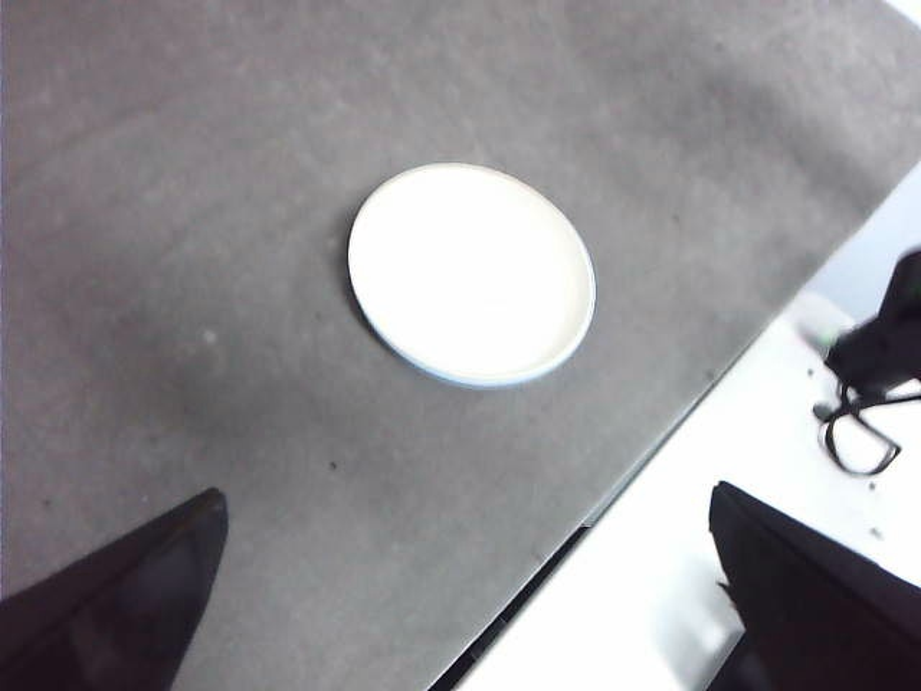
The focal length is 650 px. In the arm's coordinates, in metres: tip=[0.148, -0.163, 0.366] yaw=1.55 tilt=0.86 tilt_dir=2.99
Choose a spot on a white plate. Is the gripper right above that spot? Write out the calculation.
White plate: at (471, 272)
Where the gripper would land: (396, 646)
Gap right in the picture ~ 0.049 m
Gap up in the picture ~ 0.286 m
Picture right, in the arm's axes = (cos(yaw), sin(yaw)) = (cos(1.55), sin(1.55)) = (0.021, 1.000)
Picture up, in the arm's axes = (-sin(yaw), cos(yaw)) = (-1.000, 0.021)
Move = gap right * picture right + gap up * picture up = 0.049 * (0.021, 1.000) + 0.286 * (-1.000, 0.021) = (-0.285, 0.055) m
Goal = tip + move = (0.148, -0.163) + (-0.285, 0.055) = (-0.137, -0.108) m
Length of the move = sqrt((-0.285)**2 + 0.055**2) = 0.290 m
Lined up (within 0.02 m)? 0.290 >= 0.02, so no
